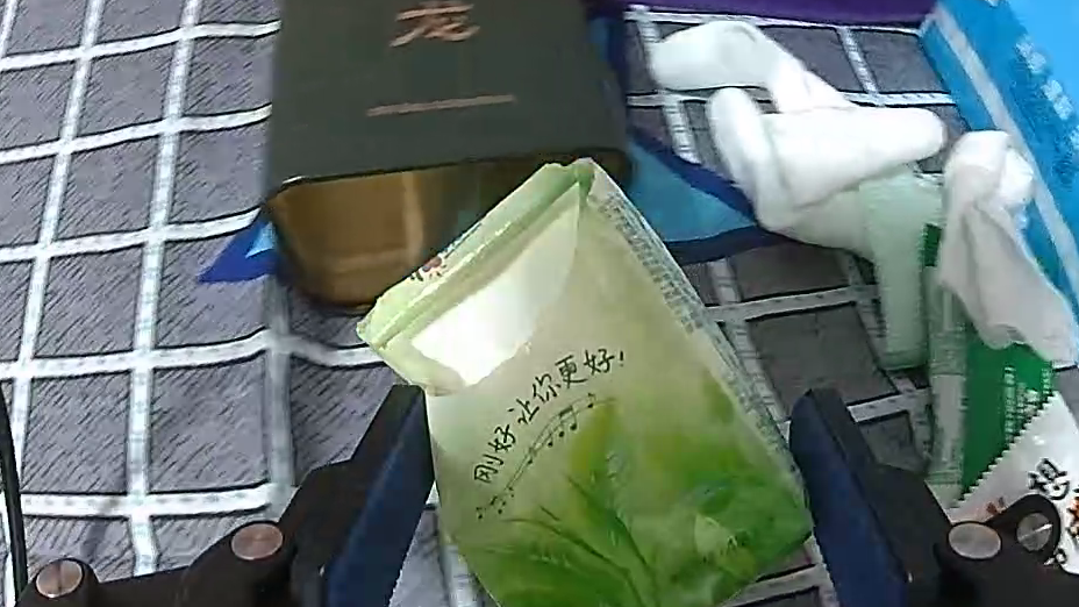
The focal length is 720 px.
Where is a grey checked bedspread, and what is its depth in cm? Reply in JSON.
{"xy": [73, 111], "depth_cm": 19.0}
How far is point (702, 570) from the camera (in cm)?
9.9
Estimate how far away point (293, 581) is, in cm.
6.9
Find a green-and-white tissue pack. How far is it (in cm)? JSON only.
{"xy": [615, 473], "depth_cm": 10.1}
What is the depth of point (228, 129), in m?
0.20
